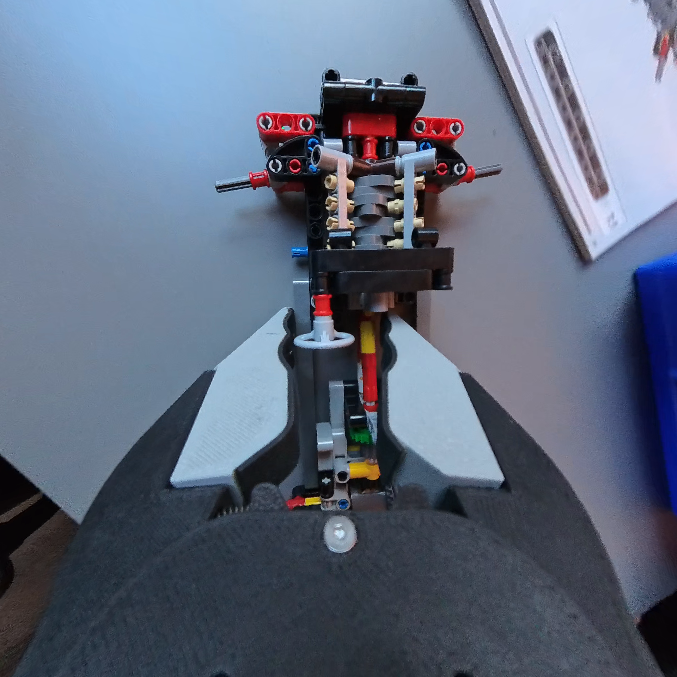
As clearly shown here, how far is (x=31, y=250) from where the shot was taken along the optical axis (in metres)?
0.134

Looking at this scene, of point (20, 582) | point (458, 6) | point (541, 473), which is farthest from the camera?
point (20, 582)

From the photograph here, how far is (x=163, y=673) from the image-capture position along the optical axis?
36 millimetres

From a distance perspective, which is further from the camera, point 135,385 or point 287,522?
point 135,385

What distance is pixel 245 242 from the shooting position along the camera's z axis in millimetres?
145

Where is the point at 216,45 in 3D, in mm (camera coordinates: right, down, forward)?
(-55, -133, 129)

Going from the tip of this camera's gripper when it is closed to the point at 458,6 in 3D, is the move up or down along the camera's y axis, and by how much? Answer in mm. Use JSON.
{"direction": "up", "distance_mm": 148}

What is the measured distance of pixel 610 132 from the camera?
154 mm

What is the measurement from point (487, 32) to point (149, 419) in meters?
0.263

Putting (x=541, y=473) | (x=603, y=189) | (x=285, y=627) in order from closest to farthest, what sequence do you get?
1. (x=285, y=627)
2. (x=541, y=473)
3. (x=603, y=189)

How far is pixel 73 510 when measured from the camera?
15.7cm

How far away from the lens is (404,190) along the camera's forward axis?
115mm

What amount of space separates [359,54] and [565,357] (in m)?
0.203

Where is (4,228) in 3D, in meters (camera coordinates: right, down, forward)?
(-0.155, -0.051, 0.131)

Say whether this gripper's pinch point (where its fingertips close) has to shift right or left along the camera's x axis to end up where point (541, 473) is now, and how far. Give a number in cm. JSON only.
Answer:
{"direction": "right", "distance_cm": 4.6}

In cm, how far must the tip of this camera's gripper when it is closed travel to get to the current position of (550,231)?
13.2

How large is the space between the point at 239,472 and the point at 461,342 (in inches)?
5.68

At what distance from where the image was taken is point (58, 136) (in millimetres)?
128

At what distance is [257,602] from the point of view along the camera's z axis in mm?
42

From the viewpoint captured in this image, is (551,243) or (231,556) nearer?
(231,556)

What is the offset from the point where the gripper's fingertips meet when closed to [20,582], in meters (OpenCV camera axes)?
(-0.975, 0.762, 0.719)

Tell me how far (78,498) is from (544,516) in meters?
0.216

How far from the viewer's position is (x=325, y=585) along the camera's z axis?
1.72 inches

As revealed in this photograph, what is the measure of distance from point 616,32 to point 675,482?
26.9cm

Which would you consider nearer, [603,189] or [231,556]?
[231,556]

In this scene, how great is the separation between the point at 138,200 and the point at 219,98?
6.2 cm

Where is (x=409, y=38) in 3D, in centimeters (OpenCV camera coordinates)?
(3.5, -14.6, 13.8)
